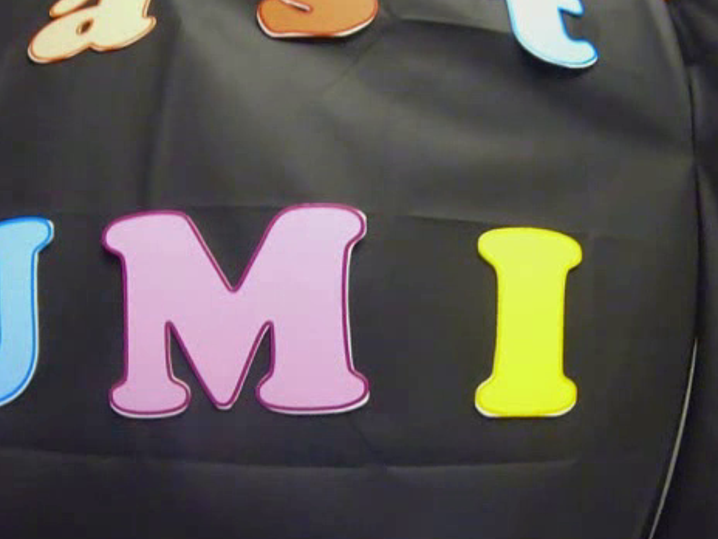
range to the surface at (104,209) (cm) = 67.2
the surface at (336,401) to the surface at (138,510) straight line (cm) = 34.6
the surface at (226,237) camera depth (cm) = 67.7
the surface at (666,222) ↔ the surface at (16,518) distance (cm) = 119.7
the surface at (16,518) range from camera (cm) = 57.3
